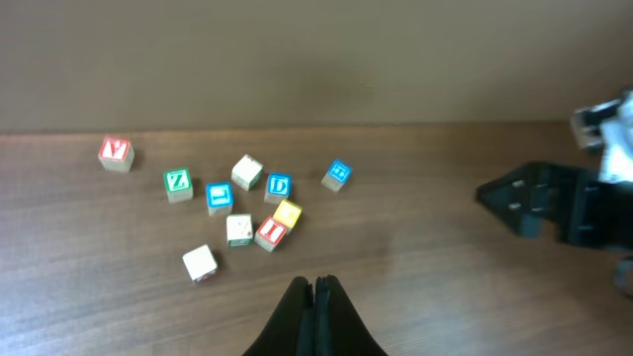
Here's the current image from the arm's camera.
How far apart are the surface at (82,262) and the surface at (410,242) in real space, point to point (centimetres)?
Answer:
43.1 cm
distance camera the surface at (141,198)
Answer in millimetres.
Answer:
417 mm
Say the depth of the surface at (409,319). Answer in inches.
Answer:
17.1 in
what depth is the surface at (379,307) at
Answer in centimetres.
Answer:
43.0 cm
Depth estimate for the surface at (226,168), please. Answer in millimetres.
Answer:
469 mm
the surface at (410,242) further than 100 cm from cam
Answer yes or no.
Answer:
No
